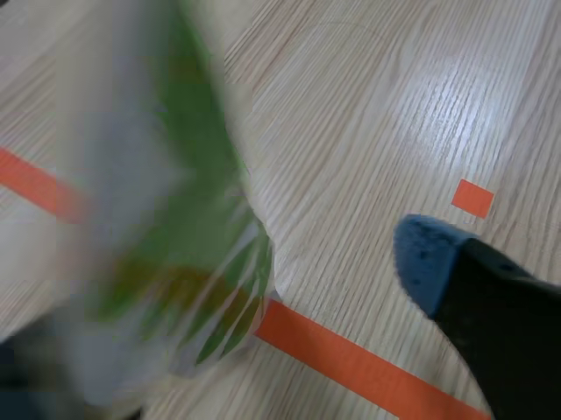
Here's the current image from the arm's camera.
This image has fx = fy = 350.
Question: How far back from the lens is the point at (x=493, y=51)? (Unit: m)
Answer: 0.233 m

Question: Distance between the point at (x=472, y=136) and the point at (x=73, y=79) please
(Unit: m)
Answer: 0.271 m

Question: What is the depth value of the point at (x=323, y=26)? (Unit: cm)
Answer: 24.9 cm

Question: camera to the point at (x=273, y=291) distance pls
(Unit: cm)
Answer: 18.1 cm

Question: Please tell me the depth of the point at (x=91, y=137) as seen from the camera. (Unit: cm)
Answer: 23.2 cm

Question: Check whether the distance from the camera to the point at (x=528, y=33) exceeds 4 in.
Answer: yes

